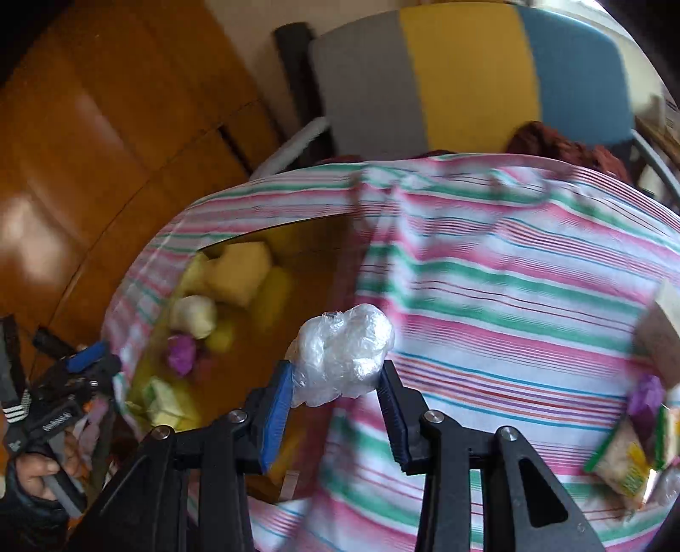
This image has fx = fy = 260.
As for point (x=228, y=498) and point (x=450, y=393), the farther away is point (x=450, y=393).
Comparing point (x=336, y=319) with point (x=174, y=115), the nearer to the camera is point (x=336, y=319).
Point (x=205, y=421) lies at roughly 25 centimetres from the camera.
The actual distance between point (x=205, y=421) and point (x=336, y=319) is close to 24 centimetres.
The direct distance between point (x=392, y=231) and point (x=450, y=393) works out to 19 centimetres.
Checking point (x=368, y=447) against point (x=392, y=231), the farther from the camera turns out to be point (x=392, y=231).
